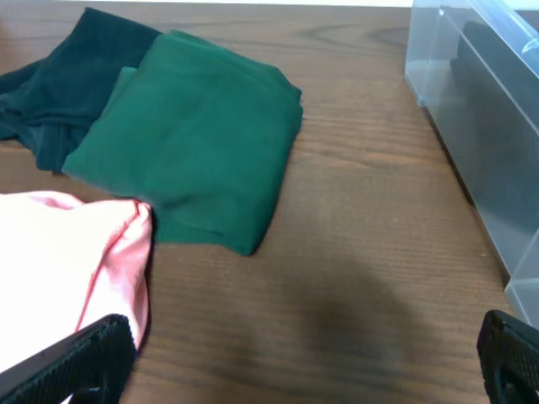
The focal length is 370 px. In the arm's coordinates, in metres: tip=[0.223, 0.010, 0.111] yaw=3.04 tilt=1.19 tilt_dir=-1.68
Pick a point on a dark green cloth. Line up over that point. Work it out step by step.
Dark green cloth: pixel (185, 147)
Where the gripper would land: below the picture
Offset right in the picture ~ -0.072 m
Offset up in the picture ~ 0.146 m
Picture right, in the arm's axes = (cos(yaw), sin(yaw)) = (cos(3.04), sin(3.04)) = (-0.995, 0.101)
Picture up, in the arm's axes = (-sin(yaw), cos(yaw)) = (-0.101, -0.995)
Move = offset right * picture right + offset up * picture up = -0.072 * (-0.995, 0.101) + 0.146 * (-0.101, -0.995) = (0.057, -0.153) m
Target = tip + move = (0.223, 0.010) + (0.057, -0.153) = (0.280, -0.143) m
Length of the move = sqrt(0.057**2 + (-0.153)**2) = 0.163 m
Lined up already (within 0.02 m)? 0.163 >= 0.02, so no
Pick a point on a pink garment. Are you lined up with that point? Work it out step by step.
Pink garment: pixel (40, 253)
Where the gripper would land: below the picture
Offset right in the picture ~ -0.141 m
Offset up in the picture ~ 0.074 m
Picture right, in the arm's axes = (cos(yaw), sin(yaw)) = (cos(3.04), sin(3.04)) = (-0.995, 0.101)
Picture up, in the arm's axes = (-sin(yaw), cos(yaw)) = (-0.101, -0.995)
Move = offset right * picture right + offset up * picture up = -0.141 * (-0.995, 0.101) + 0.074 * (-0.101, -0.995) = (0.133, -0.088) m
Target = tip + move = (0.223, 0.010) + (0.133, -0.088) = (0.356, -0.078) m
Length of the move = sqrt(0.133**2 + (-0.088)**2) = 0.159 m
Lined up (within 0.02 m)? 0.159 >= 0.02, so no
